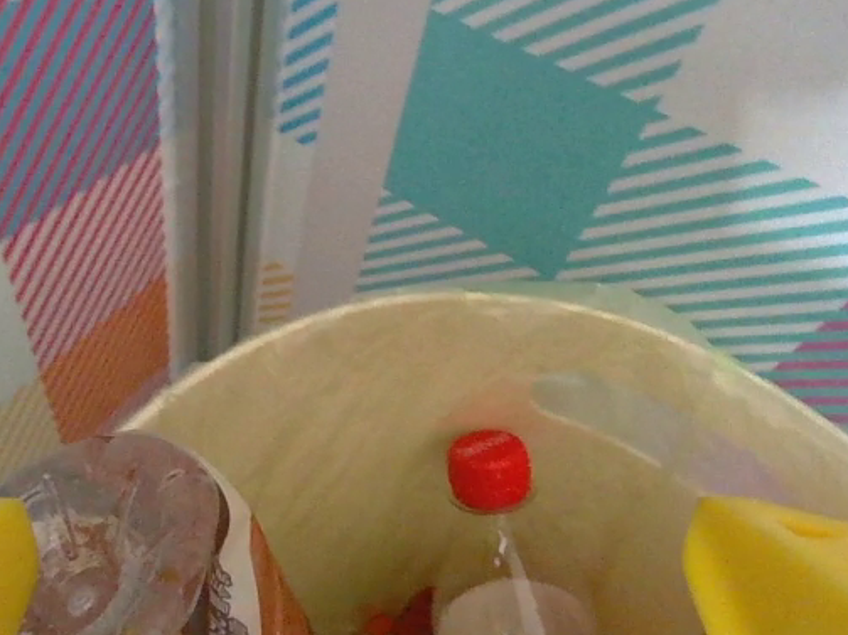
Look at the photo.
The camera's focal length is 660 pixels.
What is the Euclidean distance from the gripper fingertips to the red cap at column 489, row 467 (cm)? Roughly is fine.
~15 cm.
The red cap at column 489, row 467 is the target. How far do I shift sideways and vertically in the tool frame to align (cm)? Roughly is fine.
Right: 5 cm, down: 9 cm.
